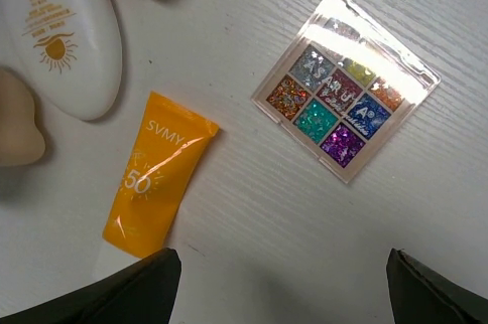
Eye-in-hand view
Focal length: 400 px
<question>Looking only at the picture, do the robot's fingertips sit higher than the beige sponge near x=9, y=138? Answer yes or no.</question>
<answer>No</answer>
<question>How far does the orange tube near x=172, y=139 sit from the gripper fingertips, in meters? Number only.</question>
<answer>0.11</answer>
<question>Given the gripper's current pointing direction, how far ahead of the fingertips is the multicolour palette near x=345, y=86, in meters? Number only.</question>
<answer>0.10</answer>
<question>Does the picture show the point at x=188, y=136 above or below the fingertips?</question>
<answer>Above</answer>
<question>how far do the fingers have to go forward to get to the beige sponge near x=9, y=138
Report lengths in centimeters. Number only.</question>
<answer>9</answer>
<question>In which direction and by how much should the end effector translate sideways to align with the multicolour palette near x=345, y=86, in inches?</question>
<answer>right 1</answer>
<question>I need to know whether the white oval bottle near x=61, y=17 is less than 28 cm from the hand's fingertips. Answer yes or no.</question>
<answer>Yes</answer>
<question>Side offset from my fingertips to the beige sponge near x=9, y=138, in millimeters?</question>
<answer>left 159</answer>
